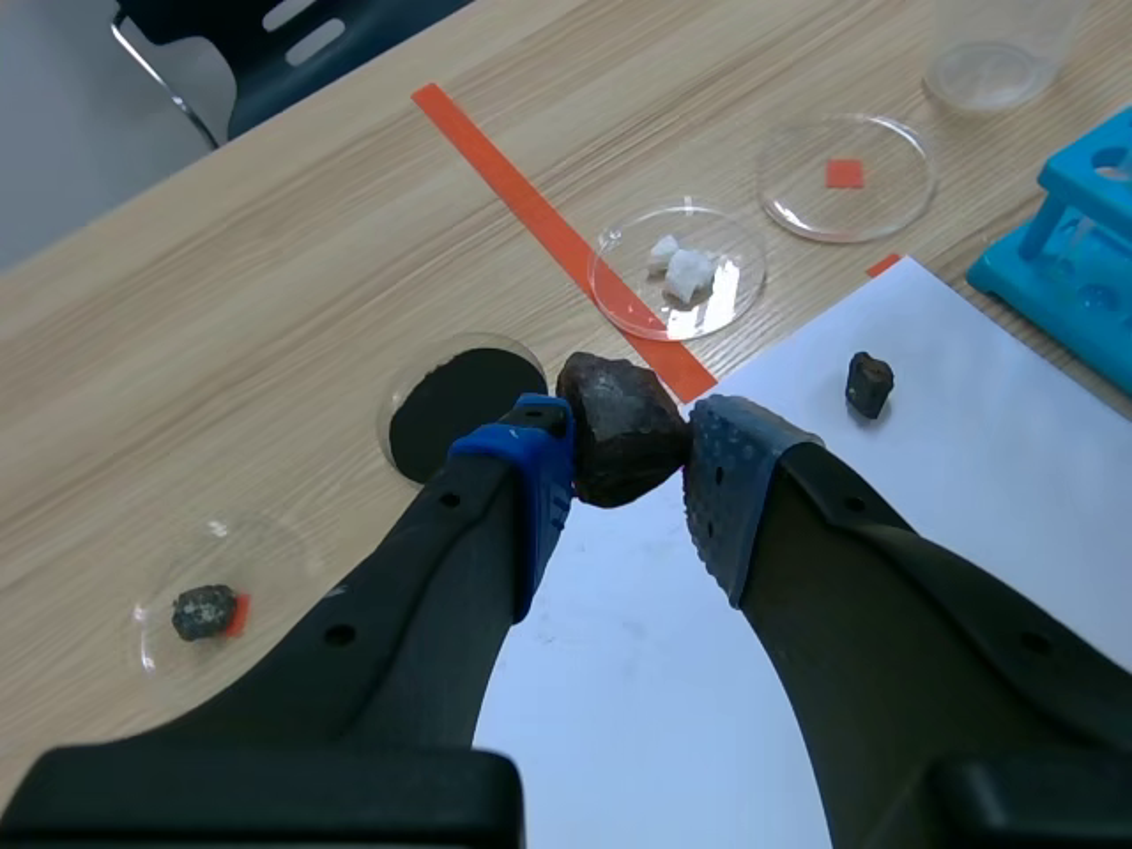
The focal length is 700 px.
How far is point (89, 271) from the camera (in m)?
0.474
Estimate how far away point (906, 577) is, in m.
0.083
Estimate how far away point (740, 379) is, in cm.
33.3
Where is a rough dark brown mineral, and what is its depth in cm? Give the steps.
Position in the image: (634, 437)
Opposite edges: (612, 361), (639, 496)
Size in pixels = √((639 − 612)² + (496 − 361)²) = 138 px
True size ≈ 2.9 cm
Depth = focal length × true size / size in pixels = 700 × 2.9 / 138 = 14.7 cm
